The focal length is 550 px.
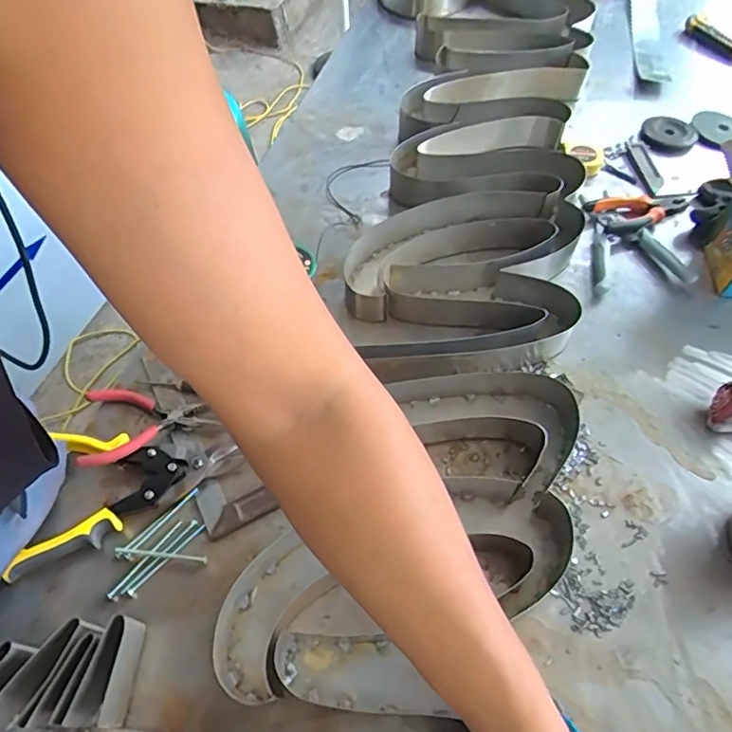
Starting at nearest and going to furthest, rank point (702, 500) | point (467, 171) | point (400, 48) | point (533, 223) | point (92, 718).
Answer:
point (92, 718) → point (702, 500) → point (533, 223) → point (467, 171) → point (400, 48)

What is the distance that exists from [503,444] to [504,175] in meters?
0.425

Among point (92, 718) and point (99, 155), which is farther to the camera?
point (92, 718)

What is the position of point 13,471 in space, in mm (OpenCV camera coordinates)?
(-176, 53, 275)

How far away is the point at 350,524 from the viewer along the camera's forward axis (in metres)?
0.297

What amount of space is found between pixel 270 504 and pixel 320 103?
733 millimetres

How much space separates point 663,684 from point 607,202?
1.926 feet

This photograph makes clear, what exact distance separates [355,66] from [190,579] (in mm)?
931

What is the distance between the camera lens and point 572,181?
2.461 ft

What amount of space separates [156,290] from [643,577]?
51.1 centimetres

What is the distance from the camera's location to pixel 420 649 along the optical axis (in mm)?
316

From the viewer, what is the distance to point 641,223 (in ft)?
2.555

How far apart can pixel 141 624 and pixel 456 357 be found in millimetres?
409

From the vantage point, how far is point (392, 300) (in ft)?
2.168

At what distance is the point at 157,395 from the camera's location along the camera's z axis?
0.627 m

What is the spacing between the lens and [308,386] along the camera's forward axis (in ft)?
0.933

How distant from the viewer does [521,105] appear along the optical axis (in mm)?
882

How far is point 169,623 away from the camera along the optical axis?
498mm

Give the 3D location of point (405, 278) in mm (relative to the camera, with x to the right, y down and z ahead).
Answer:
(49, -109, 685)

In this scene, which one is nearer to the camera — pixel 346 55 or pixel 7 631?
pixel 7 631

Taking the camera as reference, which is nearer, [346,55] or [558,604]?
[558,604]

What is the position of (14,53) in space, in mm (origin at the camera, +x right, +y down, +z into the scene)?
(-106, -94, 166)

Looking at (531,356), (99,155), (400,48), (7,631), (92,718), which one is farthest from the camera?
(400,48)
